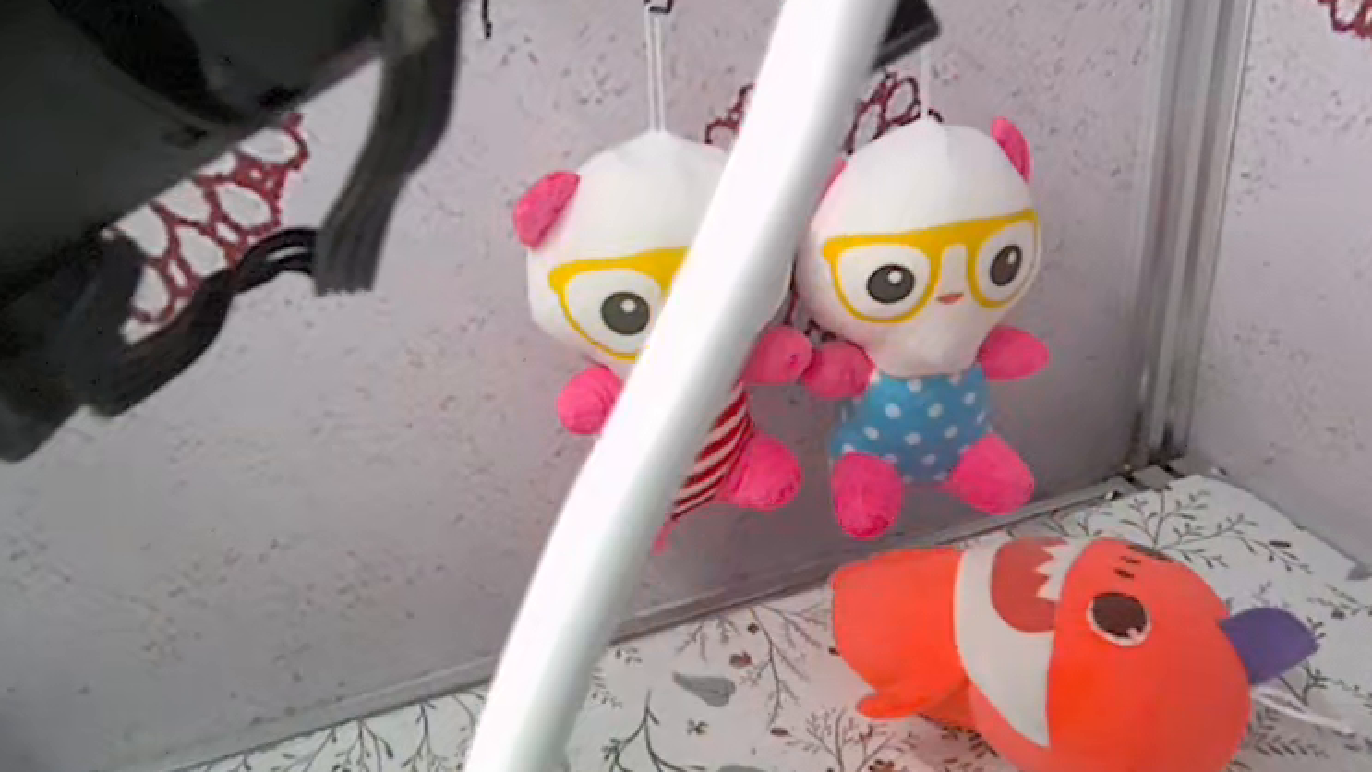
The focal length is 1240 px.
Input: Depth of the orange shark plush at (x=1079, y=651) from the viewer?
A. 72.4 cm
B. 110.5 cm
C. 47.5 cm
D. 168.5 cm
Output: C. 47.5 cm
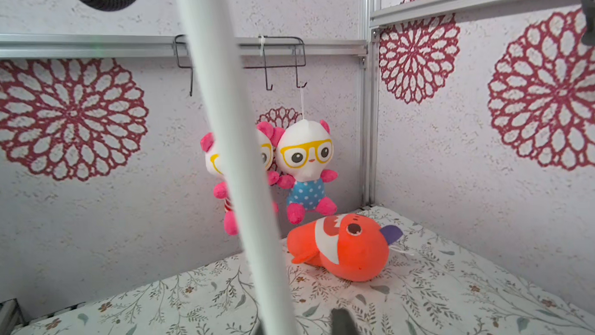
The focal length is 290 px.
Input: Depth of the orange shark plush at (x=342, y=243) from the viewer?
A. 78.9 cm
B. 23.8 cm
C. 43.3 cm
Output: C. 43.3 cm
